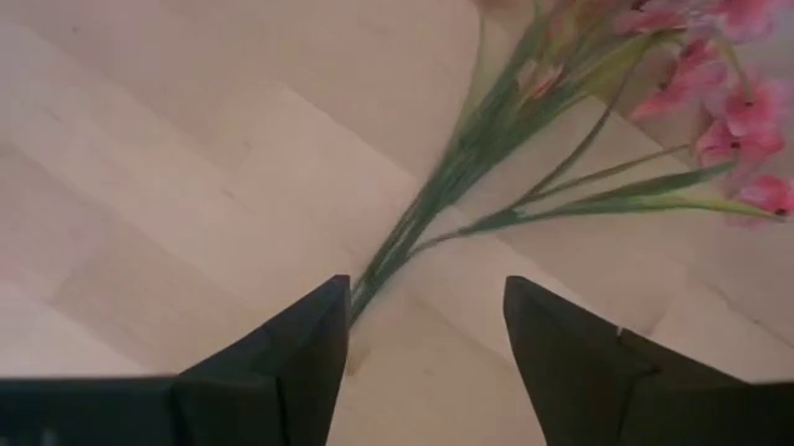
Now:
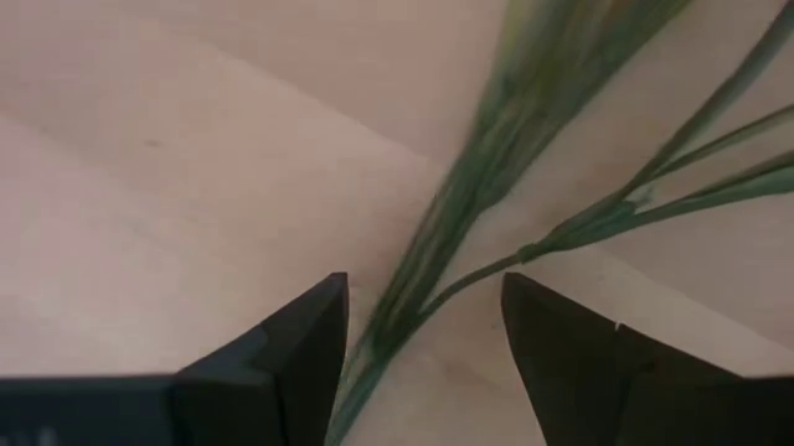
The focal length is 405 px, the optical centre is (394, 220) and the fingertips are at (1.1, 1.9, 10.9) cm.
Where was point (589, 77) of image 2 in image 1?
[508, 143]
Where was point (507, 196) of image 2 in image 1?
[455, 199]
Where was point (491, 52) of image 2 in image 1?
[455, 120]
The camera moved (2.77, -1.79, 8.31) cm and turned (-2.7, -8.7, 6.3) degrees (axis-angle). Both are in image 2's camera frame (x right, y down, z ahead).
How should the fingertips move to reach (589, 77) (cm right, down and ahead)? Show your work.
Match in image 1: (508, 143)
Lens distortion: small, but there's too little parallax to triangulate reliably
Depth: about 11.1 cm
Right of the camera = (x - centre x) * depth / focal length = (589 - 394) * 11.1 / 405 = 5.3 cm
Down from the camera = (y - centre y) * depth / focal length = (77 - 220) * 11.1 / 405 = -3.9 cm
Offset = (right, down, depth) - fingertips = (5.3, -3.9, 11.1) - (1.1, 1.9, 10.9) = (4.2, -5.8, 0.2) cm
Would the fingertips close on that exact spot? no
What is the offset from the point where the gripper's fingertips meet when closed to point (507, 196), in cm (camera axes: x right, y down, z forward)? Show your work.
Match in image 1: (455, 199)
Lens distortion: small
Without the rotation = (455, 199) rotated by (2.7, 8.7, -6.3) degrees = (516, 168)
Parallax in y = 168 - 196 = -28 px
Pixels from centre = 168 - 220 = -52 px
Depth = (focal length * move down - pixels from centre * move ahead) / parallax = (405 * (-1.79) - (-52) * 8.31) / (-28) = (-724.95 - (-432.12)) / (-28) = -292.83 / (-28) = 10.5 cm
Right of the camera = (x - centre x) * depth / focal length = (507 - 394) * 10.5 / 405 = 2.9 cm
Down from the camera = (y - centre y) * depth / focal length = (196 - 220) * 10.5 / 405 = -0.6 cm
Offset = (right, down, depth) - fingertips = (2.9, -0.6, 10.5) - (1.1, 1.9, 10.9) = (1.8, -2.5, -0.4) cm
Would the fingertips close on that exact spot? no
